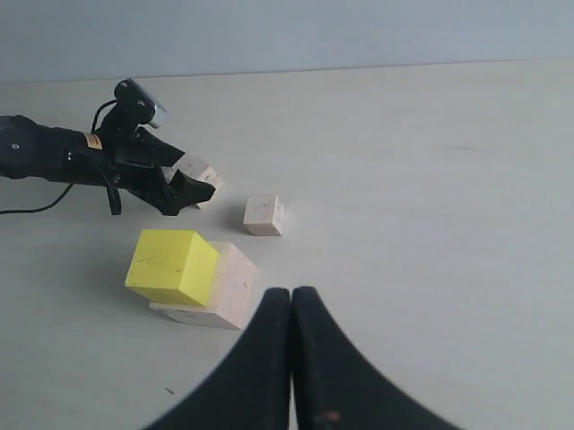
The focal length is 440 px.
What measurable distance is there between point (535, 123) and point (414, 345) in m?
0.30

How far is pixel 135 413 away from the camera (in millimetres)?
509

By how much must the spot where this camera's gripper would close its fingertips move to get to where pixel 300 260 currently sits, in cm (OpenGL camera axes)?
(1.7, -4.2, -41.7)

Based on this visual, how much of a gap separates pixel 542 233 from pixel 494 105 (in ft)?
0.59

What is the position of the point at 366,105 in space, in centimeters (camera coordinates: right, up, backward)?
(11.4, 13.1, -62.4)

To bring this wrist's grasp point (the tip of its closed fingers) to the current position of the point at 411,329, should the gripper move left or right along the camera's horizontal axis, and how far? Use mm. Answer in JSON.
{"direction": "right", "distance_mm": 129}

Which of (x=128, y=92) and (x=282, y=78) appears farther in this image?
(x=282, y=78)

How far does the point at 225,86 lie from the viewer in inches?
28.79

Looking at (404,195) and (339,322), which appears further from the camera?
(404,195)

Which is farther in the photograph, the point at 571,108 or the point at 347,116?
the point at 347,116

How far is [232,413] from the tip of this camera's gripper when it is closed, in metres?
0.06

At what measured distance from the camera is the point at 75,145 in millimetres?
443

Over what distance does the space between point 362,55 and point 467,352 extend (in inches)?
16.34

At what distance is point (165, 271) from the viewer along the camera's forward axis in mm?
418

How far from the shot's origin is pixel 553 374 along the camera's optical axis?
40.7 cm

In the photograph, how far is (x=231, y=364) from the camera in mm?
80

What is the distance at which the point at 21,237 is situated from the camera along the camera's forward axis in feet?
2.31

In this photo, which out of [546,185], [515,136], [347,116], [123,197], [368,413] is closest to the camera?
[368,413]

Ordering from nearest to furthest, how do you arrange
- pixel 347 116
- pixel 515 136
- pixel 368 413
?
pixel 368 413
pixel 515 136
pixel 347 116

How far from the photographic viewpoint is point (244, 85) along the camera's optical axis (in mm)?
719

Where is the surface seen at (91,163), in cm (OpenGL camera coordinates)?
(-19.7, 3.5, -45.3)

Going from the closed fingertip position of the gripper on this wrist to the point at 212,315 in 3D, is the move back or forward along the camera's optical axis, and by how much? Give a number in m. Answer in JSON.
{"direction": "forward", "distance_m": 0.347}

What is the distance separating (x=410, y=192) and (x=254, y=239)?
0.20 meters

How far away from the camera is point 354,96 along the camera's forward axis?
0.64 meters

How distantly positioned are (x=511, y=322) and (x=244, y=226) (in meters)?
0.30

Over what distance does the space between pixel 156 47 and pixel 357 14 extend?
13.35 inches

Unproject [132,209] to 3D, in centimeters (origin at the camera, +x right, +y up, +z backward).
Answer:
(-22.9, -1.7, -66.3)
